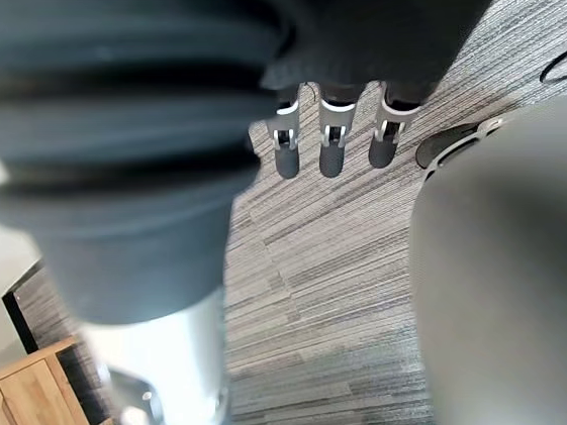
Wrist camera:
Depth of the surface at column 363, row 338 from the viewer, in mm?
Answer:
~700 mm
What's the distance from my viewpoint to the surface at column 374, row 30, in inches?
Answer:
~2.8 in
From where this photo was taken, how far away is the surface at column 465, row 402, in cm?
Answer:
~10.7 cm
